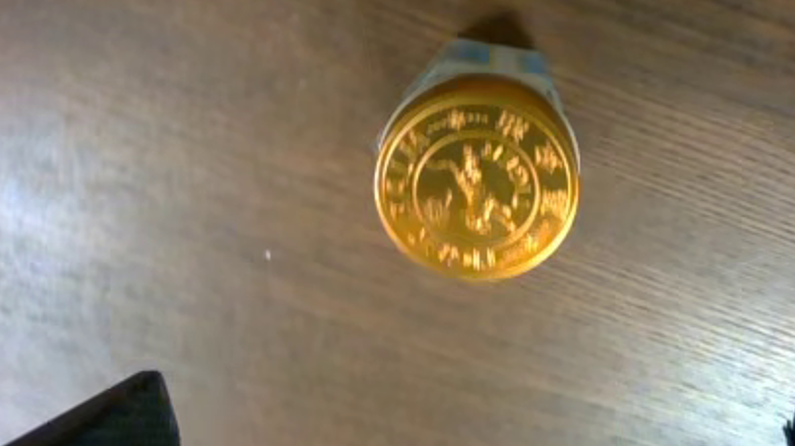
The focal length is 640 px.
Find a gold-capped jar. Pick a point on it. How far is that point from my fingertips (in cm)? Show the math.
Where the fingertips would meet: pixel (485, 404), depth ~ 9.5 cm
Gold-capped jar: pixel (478, 184), depth ~ 12.0 cm
Forward = object depth - fingertip depth = 12.0 - 9.5 = 2.5 cm
Right of the fingertips ~ -0.1 cm
Down from the fingertips ~ -3.2 cm
Distance = sqrt(forward**2 + right**2 + down**2) = sqrt(2.5**2 + (-0.1)**2 + (-3.2)**2) = 4.1 cm
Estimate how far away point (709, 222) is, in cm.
17.9
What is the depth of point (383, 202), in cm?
12.3
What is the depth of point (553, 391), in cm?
20.0
